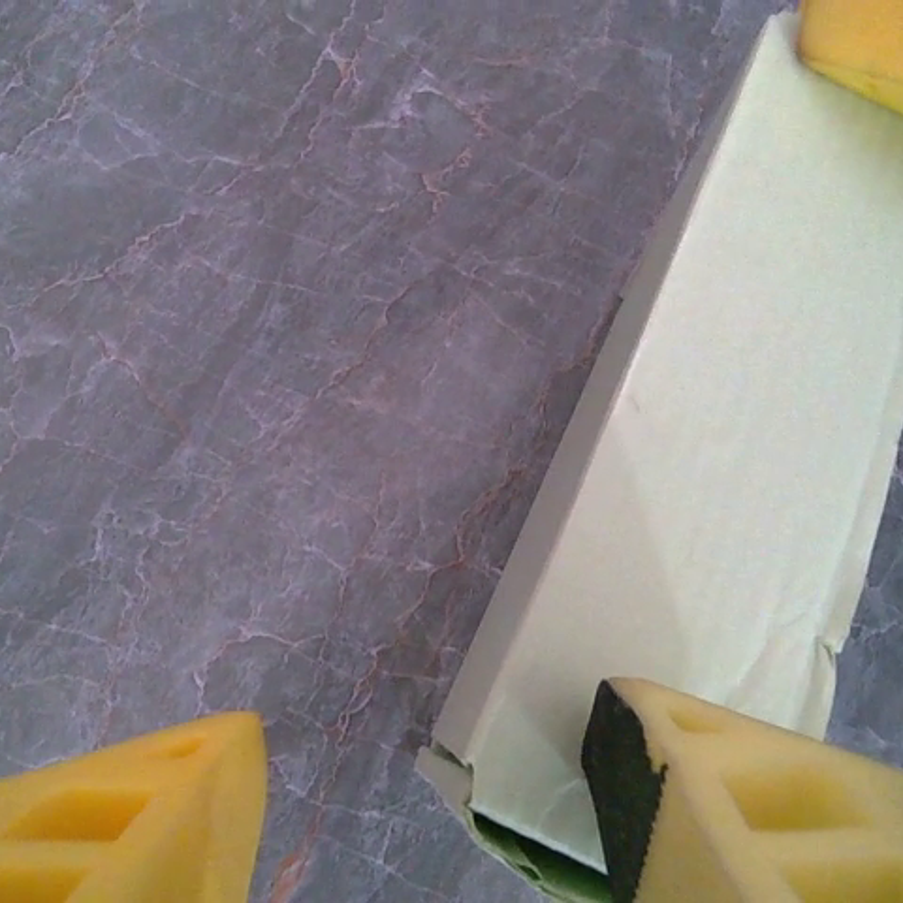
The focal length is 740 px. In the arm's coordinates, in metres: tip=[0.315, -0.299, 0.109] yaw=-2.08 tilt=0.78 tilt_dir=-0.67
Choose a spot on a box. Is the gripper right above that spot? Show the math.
Box: pixel (768, 433)
Where the gripper would land: (374, 712)
Offset right in the picture ≈ 0.051 m
Offset up in the picture ≈ 0.041 m
Picture right, in the arm's axes = (cos(yaw), sin(yaw)) = (cos(-2.08), sin(-2.08)) = (-0.487, -0.873)
Picture up, in the arm's axes = (-sin(yaw), cos(yaw)) = (0.873, -0.487)
Move = offset right · picture right + offset up · picture up = 0.051 · (-0.487, -0.873) + 0.041 · (0.873, -0.487) = (0.011, -0.064) m
Goal = tip + move = (0.315, -0.299) + (0.011, -0.064) = (0.326, -0.363) m
Length of the move = √(0.011² + (-0.064)²) = 0.065 m
Lined up (within 0.02 m)? 0.065 ≥ 0.02, so no
